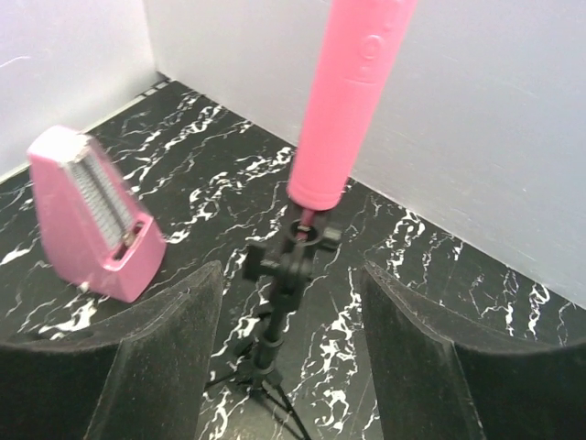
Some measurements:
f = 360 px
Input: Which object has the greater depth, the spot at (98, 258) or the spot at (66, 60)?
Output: The spot at (66, 60).
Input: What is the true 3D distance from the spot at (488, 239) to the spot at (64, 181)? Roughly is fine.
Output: About 556 mm.
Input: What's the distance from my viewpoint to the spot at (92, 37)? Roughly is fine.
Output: About 552 mm.
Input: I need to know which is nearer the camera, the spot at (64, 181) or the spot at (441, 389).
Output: The spot at (441, 389).
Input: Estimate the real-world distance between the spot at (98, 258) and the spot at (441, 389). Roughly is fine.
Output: About 377 mm.
